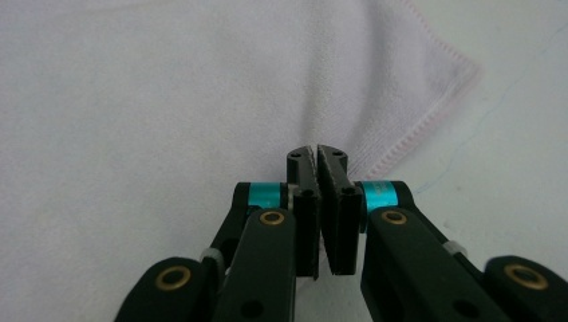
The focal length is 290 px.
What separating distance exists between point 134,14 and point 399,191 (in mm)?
168

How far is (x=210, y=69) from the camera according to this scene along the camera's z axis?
0.469 feet

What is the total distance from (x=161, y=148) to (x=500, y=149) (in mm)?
142

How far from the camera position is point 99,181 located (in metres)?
0.122

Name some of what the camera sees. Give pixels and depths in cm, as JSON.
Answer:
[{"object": "towel", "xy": [166, 101], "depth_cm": 13.7}]

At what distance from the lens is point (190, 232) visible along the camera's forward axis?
111 mm

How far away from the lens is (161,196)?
0.386 feet

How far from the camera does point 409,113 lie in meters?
0.127

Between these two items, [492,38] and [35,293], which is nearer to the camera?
[35,293]

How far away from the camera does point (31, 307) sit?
0.338 ft

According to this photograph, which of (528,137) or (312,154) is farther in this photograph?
(528,137)

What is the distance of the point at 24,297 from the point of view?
0.104 metres

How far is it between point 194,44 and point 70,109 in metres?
0.067

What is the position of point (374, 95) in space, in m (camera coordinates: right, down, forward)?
(0.041, -0.029, 0.132)

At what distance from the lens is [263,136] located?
0.126 metres

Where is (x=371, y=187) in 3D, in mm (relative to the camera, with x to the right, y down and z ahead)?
(25, 7, 82)

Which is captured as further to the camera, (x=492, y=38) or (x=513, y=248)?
(x=492, y=38)

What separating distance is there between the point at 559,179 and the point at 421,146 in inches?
2.01
